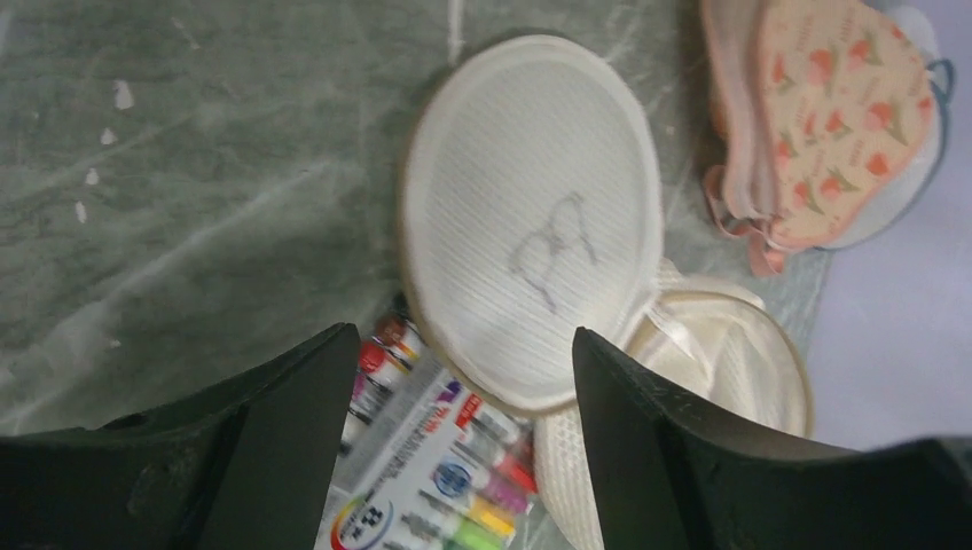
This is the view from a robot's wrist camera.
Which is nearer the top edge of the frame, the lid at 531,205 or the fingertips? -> The lid at 531,205 is closer to the top edge than the fingertips.
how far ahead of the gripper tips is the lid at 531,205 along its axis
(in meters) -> Estimated 0.079 m.
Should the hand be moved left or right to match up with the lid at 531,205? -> My answer: right.
